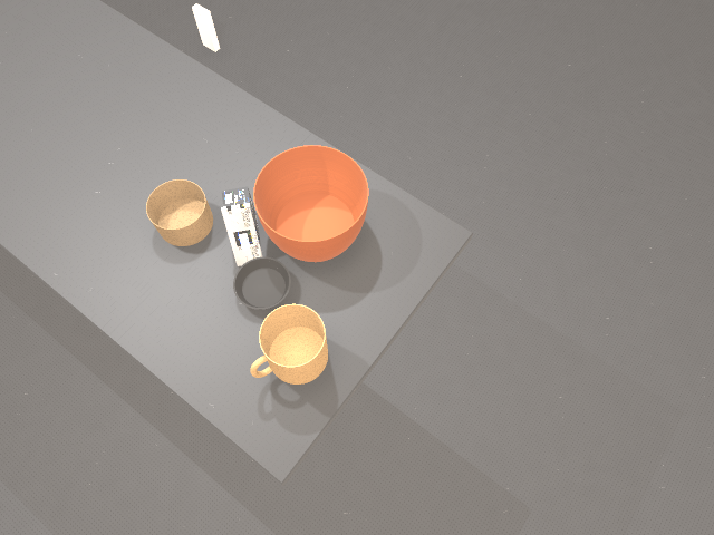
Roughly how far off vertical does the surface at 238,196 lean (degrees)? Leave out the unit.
90

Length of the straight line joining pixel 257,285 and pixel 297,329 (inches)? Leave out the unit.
4.3

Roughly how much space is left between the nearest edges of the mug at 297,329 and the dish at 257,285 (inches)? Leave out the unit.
1.5

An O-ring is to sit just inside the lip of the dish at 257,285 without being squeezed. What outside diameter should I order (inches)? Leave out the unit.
3.7

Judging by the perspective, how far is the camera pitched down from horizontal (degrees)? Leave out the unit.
64

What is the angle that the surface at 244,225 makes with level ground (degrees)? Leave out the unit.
66

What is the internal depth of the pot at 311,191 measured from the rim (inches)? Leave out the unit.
4.5

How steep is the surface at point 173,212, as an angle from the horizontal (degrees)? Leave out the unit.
0

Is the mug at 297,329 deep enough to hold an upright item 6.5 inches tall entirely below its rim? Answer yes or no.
no

